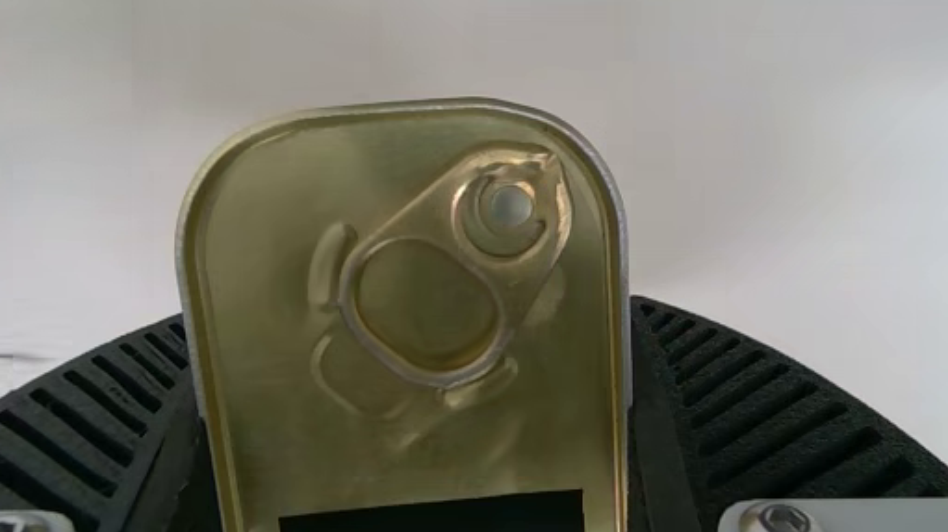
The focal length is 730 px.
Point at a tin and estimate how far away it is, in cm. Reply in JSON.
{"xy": [405, 445], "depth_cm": 9.3}
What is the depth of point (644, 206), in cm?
22.6
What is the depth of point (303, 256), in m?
0.089
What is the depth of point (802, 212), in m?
0.225
